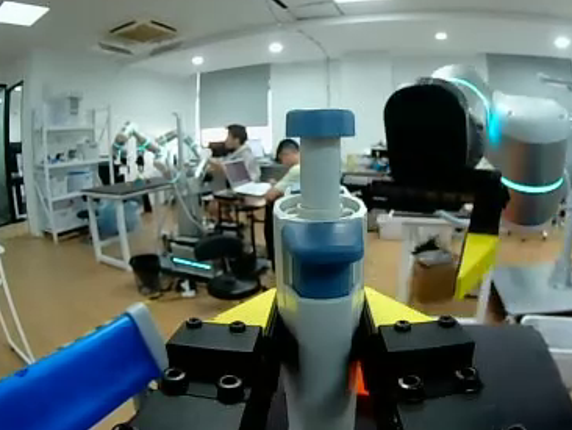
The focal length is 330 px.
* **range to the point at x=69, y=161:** 3.75 m
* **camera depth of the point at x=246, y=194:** 2.50 m
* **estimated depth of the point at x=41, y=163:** 3.54 m
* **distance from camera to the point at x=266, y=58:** 5.15 m
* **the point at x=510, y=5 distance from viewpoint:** 2.39 m
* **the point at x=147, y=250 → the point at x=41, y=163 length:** 2.01 m
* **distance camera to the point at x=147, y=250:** 3.51 m
